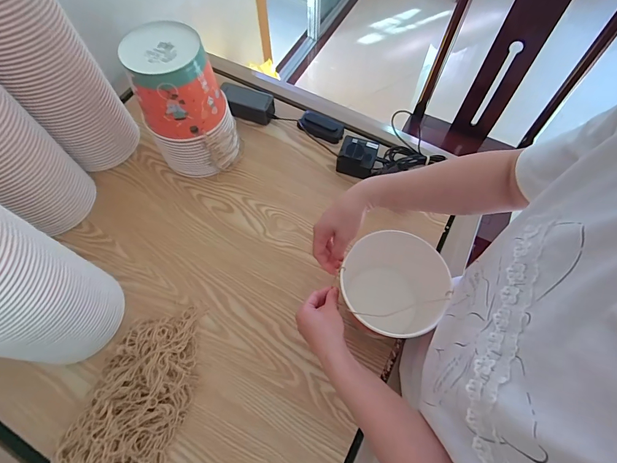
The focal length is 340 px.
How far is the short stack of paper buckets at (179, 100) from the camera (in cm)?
65.7
